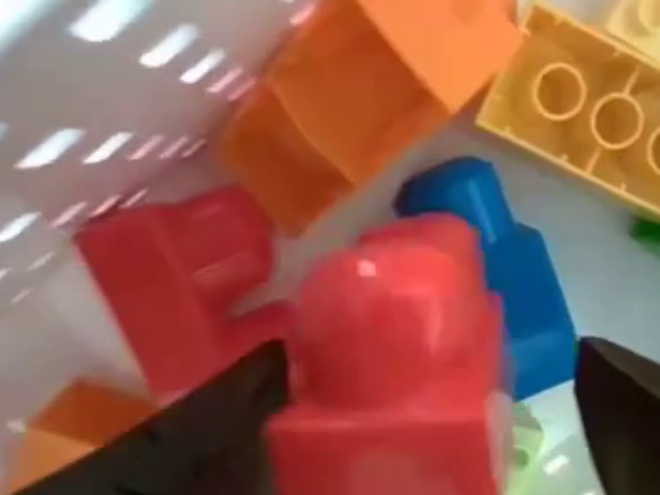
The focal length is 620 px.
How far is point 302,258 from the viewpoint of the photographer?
173mm

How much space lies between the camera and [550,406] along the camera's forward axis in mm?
179

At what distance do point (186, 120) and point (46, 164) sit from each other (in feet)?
0.137

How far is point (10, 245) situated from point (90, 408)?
0.222 feet

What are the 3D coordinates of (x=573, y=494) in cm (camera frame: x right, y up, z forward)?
(6.7, -6.8, 16.1)

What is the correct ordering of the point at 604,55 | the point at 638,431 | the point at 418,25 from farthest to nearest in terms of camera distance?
1. the point at 604,55
2. the point at 418,25
3. the point at 638,431

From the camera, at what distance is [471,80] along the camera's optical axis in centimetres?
11.5

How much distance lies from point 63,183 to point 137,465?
0.056m

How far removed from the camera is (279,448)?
84 mm

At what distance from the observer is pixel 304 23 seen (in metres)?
0.120

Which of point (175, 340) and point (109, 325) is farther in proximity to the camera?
point (109, 325)

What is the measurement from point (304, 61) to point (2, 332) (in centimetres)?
11.7

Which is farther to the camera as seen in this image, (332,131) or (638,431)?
(332,131)

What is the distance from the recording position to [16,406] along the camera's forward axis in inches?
7.03

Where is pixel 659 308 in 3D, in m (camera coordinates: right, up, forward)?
(0.097, -0.018, 0.173)

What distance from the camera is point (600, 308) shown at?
0.573 feet

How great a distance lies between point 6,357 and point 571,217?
0.163m

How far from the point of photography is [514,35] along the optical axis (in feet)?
0.415

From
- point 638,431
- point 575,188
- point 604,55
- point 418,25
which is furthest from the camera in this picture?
point 575,188

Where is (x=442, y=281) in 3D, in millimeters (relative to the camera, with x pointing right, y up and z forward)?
(16, -5, 85)

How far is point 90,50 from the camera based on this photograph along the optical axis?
6.7cm

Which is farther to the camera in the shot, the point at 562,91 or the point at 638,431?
the point at 562,91
